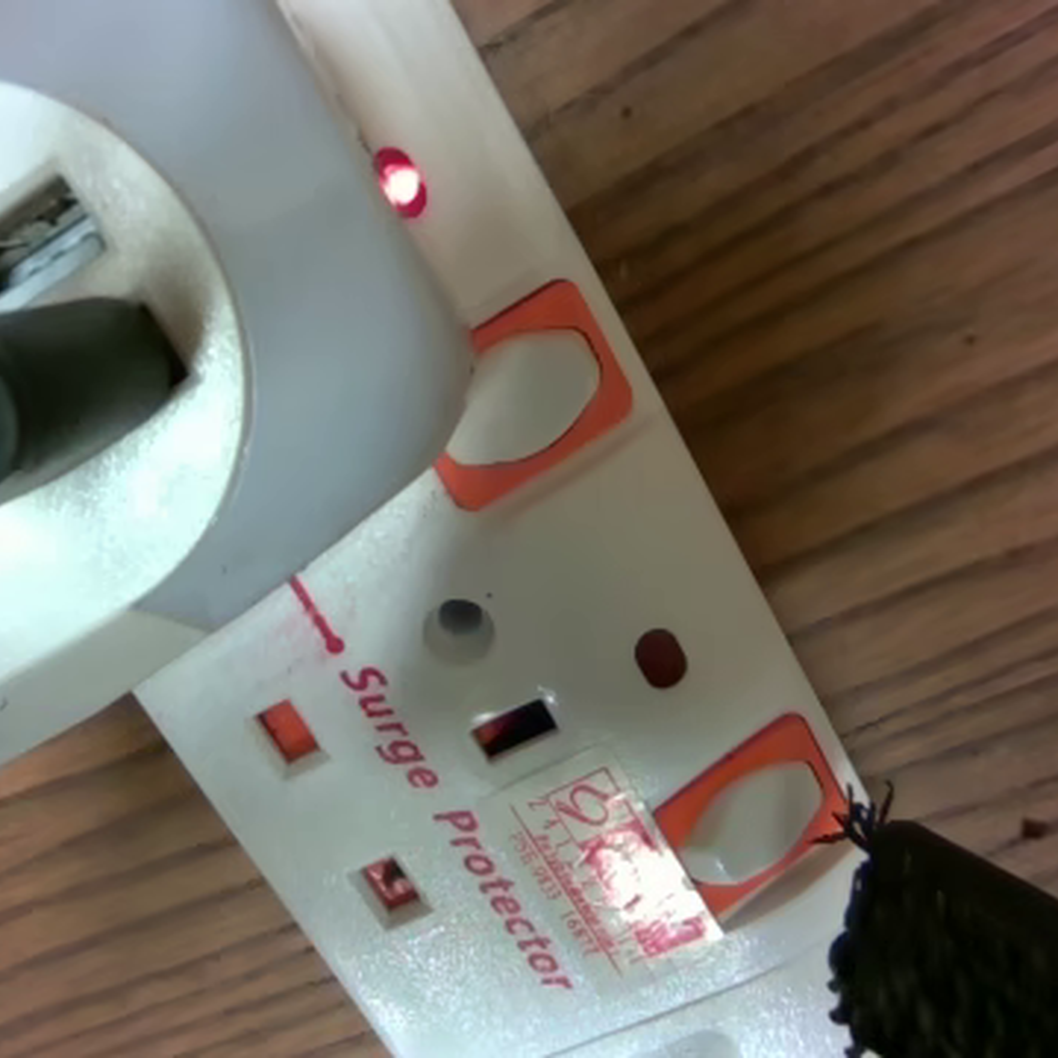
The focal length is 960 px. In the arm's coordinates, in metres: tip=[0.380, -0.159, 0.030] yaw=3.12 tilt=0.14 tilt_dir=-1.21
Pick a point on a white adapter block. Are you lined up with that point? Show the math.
White adapter block: at (130, 221)
Spot straight below the gripper: (404, 808)
Offset right in the image ≈ -0.014 m
Offset up in the image ≈ 0.062 m
Image right, in the arm's axes = (cos(yaw), sin(yaw)) = (cos(3.12), sin(3.12)) = (-1.000, 0.022)
Image up, in the arm's axes = (-sin(yaw), cos(yaw)) = (-0.022, -1.000)
Move = offset right × image right + offset up × image up = -0.014 × (-1.000, 0.022) + 0.062 × (-0.022, -1.000) = (0.013, -0.062) m
Target = tip + move = (0.380, -0.159) + (0.013, -0.062) = (0.393, -0.221) m
Length of the move = √(0.013² + (-0.062)²) = 0.063 m
Lined up (within 0.02 m)? 0.063 ≥ 0.02, so no
